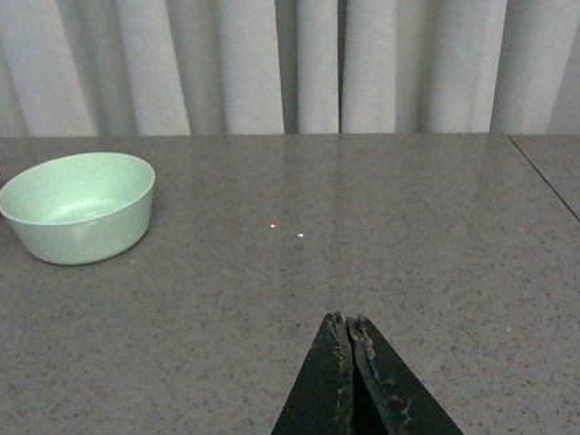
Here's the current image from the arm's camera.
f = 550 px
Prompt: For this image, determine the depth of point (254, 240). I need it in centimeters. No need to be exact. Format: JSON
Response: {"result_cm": 44}

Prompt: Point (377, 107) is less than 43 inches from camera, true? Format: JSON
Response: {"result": true}

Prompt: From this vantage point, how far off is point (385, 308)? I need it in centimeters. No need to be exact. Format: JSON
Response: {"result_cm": 37}

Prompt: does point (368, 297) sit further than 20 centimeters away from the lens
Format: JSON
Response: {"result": true}

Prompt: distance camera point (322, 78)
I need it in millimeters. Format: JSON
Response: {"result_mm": 595}

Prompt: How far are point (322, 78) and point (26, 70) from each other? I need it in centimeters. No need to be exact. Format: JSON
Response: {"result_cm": 33}

